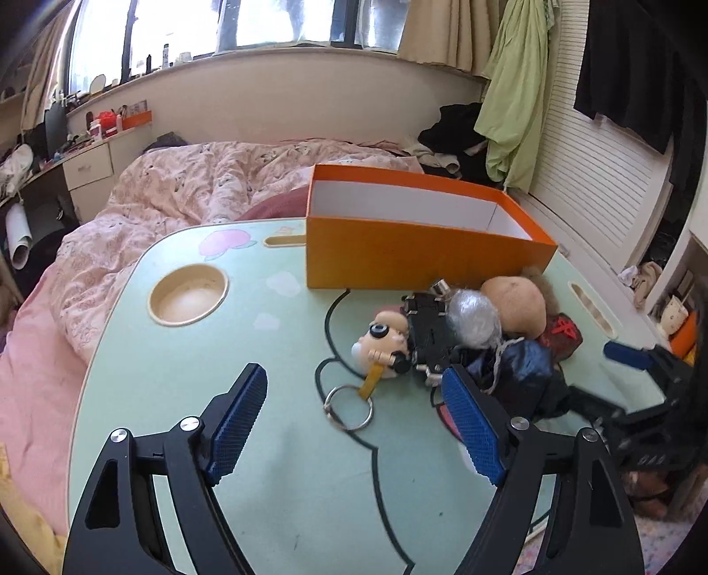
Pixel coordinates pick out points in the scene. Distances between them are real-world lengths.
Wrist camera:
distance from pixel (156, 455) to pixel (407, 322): 0.160 metres
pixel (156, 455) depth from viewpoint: 0.053 metres
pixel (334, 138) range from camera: 1.284 metres
